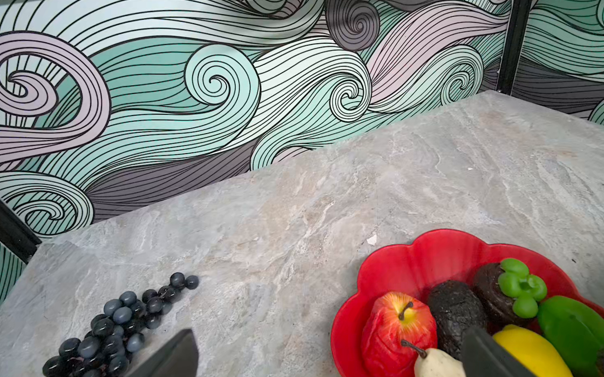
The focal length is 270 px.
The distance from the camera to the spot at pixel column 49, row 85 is 0.51 meters.
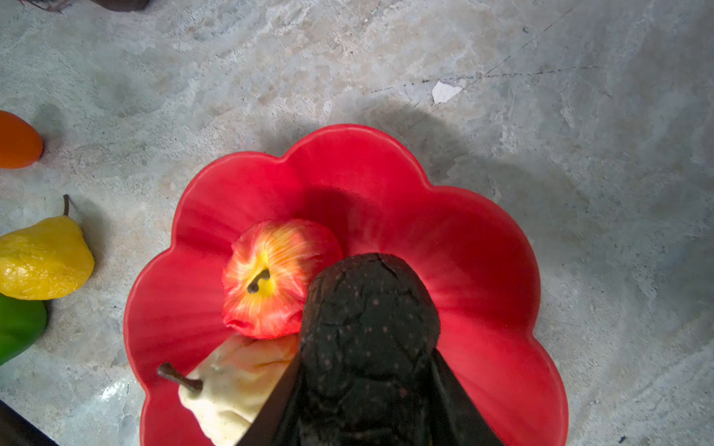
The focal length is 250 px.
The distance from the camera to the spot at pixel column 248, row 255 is 0.13 meters.
